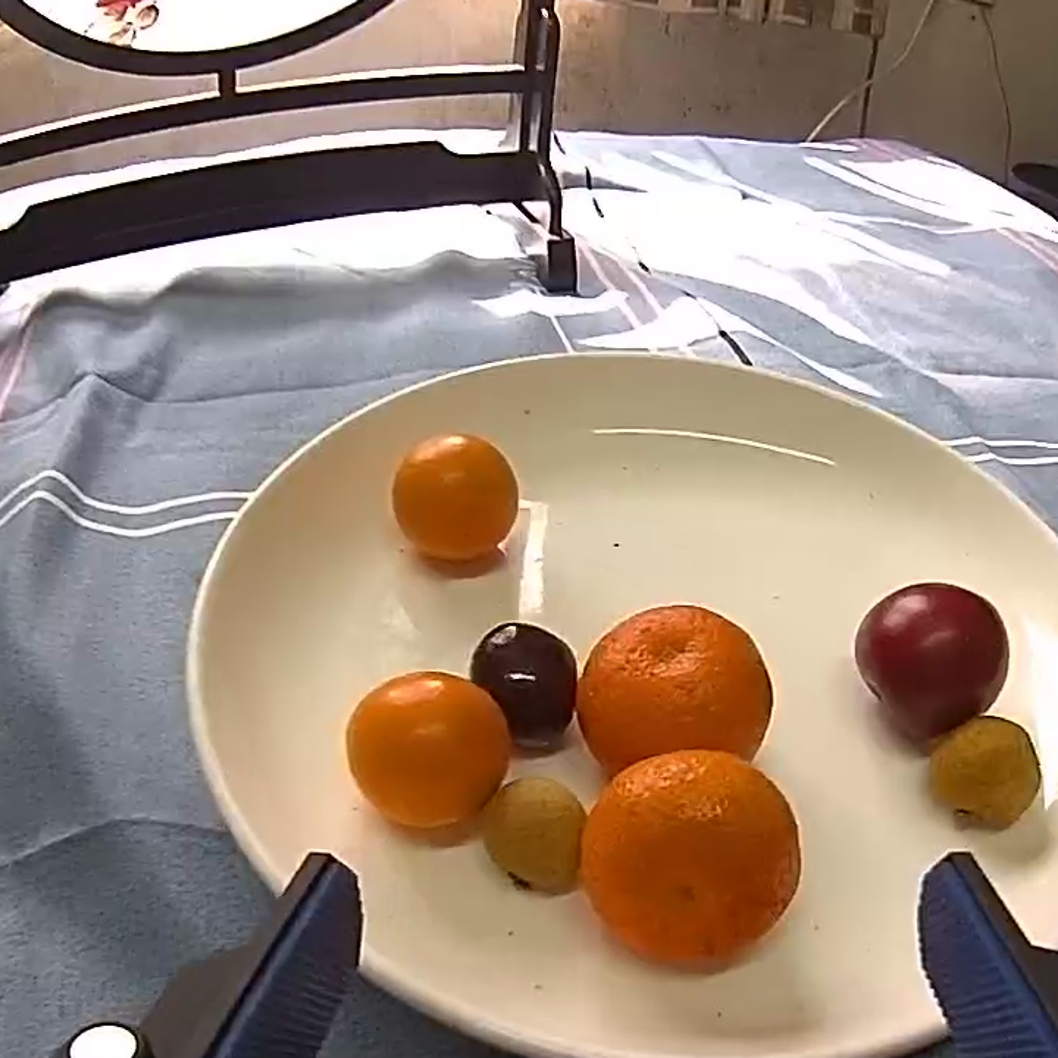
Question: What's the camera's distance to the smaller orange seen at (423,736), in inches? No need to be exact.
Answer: 7 inches

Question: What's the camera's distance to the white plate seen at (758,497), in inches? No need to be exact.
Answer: 12 inches

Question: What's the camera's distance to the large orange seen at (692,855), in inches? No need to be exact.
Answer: 7 inches

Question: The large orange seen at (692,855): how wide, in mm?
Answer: 43 millimeters

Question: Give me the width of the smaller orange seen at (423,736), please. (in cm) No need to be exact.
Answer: 4 centimeters

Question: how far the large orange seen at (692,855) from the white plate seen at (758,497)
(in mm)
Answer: 171 millimeters

